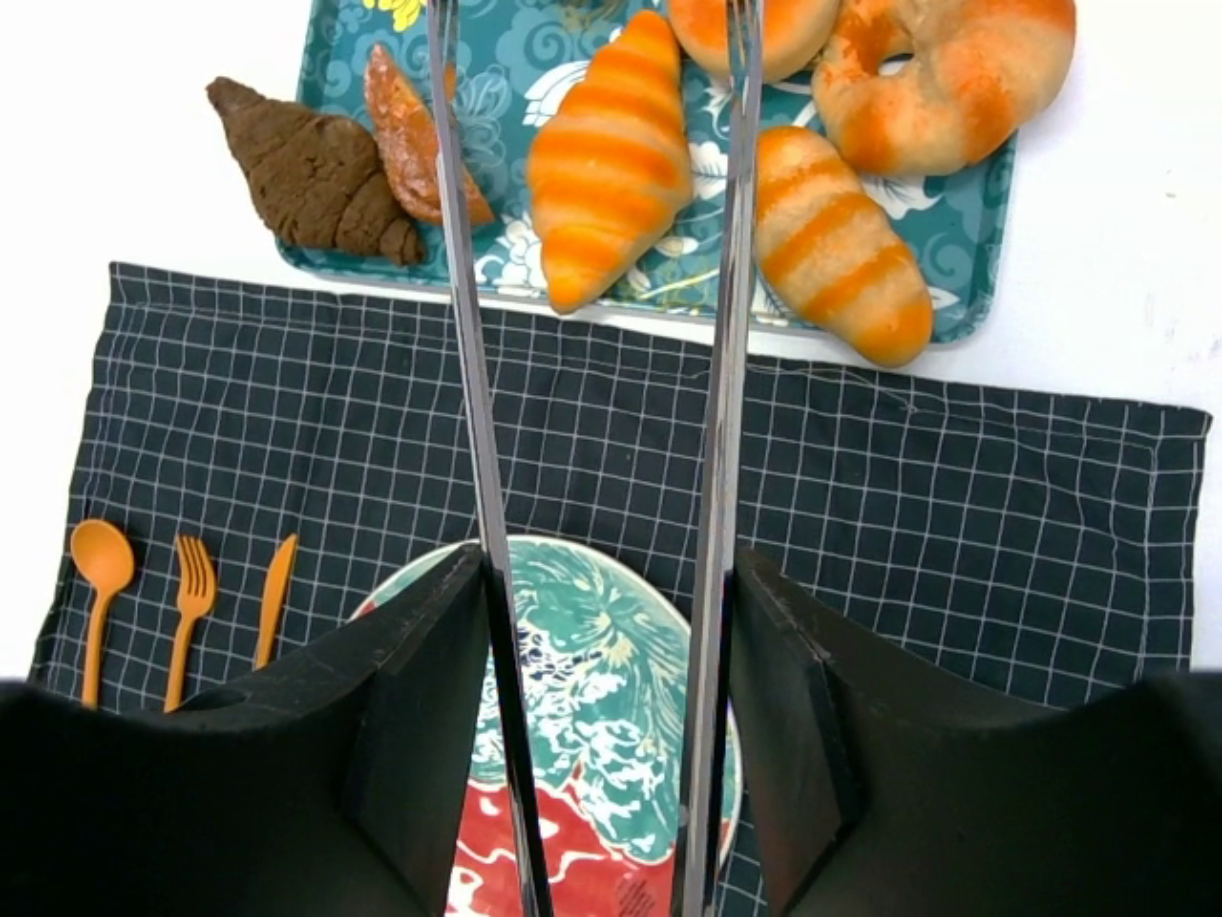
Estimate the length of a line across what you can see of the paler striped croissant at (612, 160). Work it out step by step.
Physical size ≈ 7.9 cm
Endpoints: (525, 169), (688, 153)
Size in pixels = √((688 - 525)² + (169 - 153)²) = 164 px
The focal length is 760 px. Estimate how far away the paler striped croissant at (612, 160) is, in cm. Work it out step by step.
Distance from the camera = focal length × physical size / size in pixels = 760 × 7.9 / 164 = 36.6 cm
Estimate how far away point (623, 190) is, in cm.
34.4
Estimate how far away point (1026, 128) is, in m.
0.36
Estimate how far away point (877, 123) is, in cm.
33.8
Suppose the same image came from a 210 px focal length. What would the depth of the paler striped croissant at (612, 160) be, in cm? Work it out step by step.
Distance from the camera = focal length × physical size / size in pixels = 210 × 7.9 / 164 = 10.1 cm
